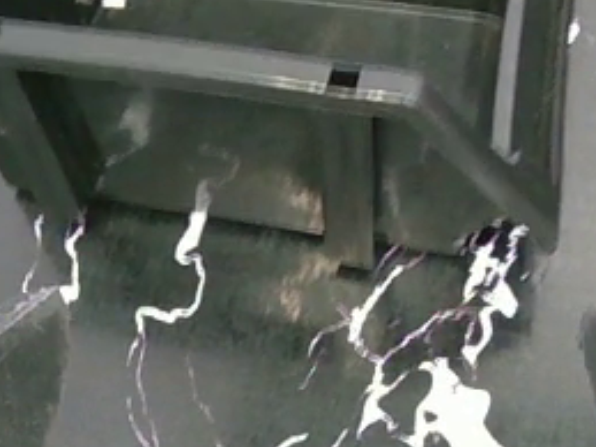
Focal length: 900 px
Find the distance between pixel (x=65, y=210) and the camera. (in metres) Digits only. 0.277
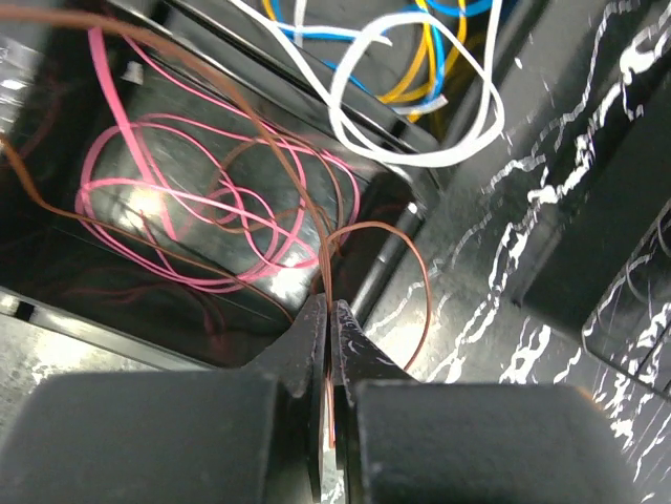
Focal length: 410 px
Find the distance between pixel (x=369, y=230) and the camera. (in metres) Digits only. 0.225
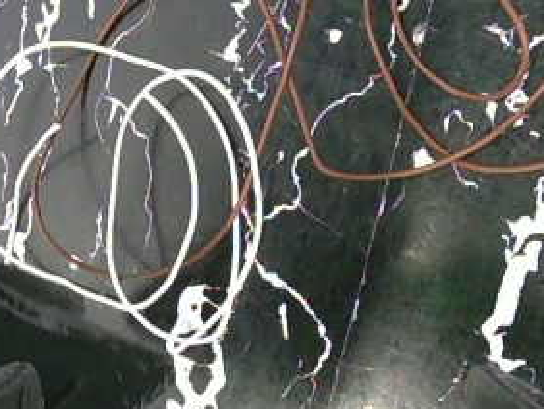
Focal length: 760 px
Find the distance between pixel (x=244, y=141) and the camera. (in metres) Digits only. 0.250
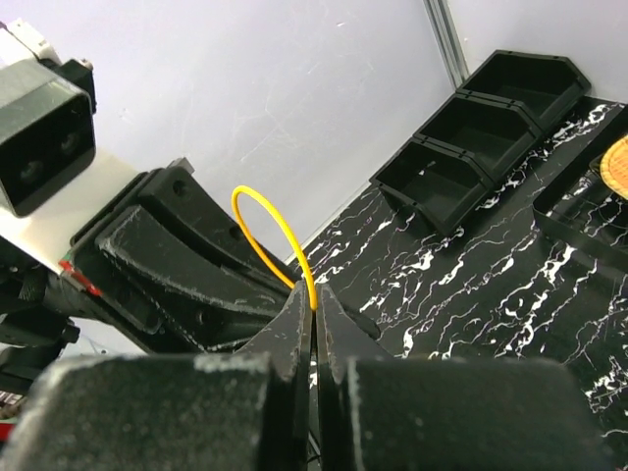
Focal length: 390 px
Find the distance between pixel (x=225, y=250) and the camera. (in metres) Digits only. 0.174
